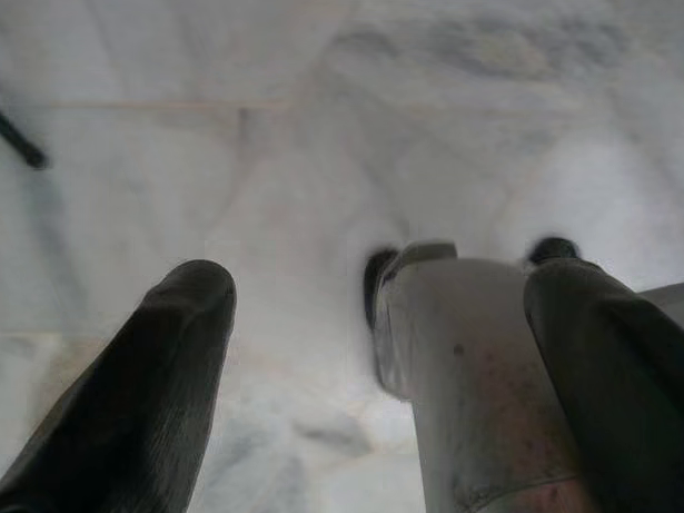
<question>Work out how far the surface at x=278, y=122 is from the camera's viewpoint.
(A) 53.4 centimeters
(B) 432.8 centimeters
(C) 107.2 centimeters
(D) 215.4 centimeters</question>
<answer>(A)</answer>
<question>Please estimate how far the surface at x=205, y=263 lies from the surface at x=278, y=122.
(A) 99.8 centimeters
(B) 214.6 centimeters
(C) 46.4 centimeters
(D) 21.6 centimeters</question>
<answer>(C)</answer>
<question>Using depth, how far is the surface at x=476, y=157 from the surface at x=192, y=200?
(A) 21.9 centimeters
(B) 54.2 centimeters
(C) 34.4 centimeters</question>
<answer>(C)</answer>
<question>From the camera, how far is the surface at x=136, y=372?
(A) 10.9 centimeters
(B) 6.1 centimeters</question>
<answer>(B)</answer>
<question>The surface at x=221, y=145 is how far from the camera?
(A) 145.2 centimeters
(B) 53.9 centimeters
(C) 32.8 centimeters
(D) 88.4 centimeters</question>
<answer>(B)</answer>
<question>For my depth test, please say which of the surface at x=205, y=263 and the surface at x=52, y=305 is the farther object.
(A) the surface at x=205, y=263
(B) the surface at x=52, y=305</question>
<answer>(B)</answer>
